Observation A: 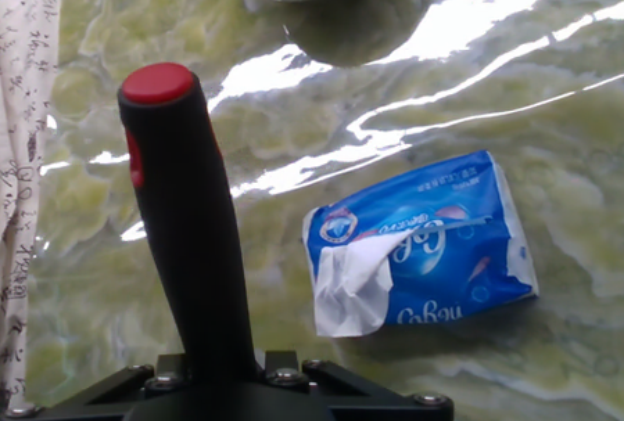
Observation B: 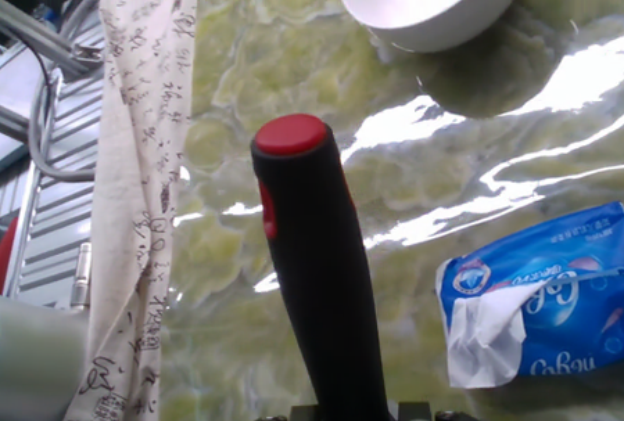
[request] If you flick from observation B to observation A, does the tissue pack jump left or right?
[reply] Left.
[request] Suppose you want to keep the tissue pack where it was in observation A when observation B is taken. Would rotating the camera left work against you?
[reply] Yes.
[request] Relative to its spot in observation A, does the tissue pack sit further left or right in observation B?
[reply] Right.
